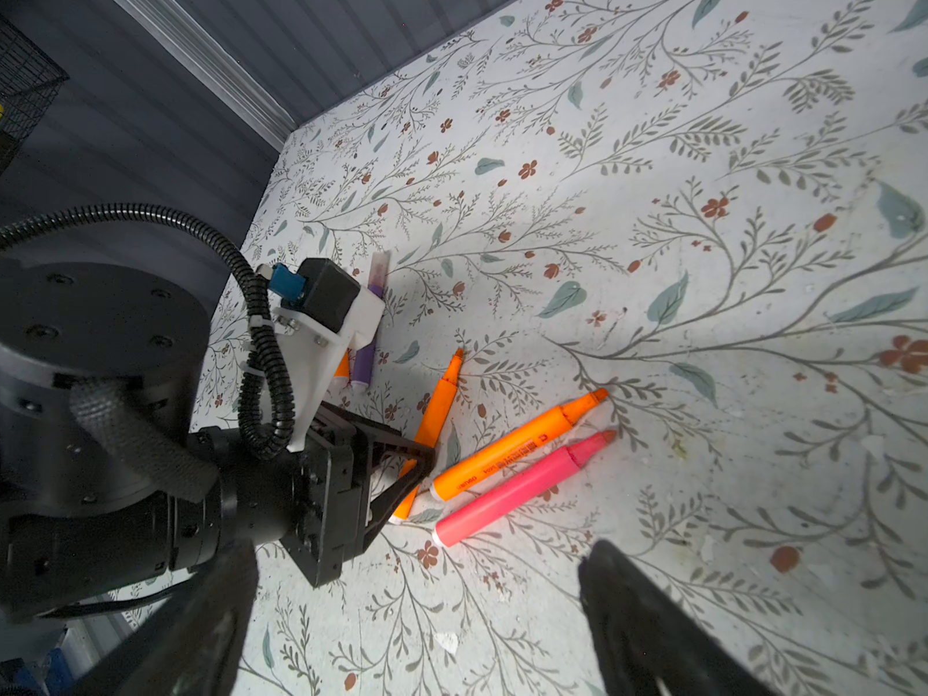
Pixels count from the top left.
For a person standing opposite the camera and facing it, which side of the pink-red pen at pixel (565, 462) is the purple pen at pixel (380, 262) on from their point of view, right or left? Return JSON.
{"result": "right"}
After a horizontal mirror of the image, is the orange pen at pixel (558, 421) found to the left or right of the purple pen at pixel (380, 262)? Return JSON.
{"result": "left"}
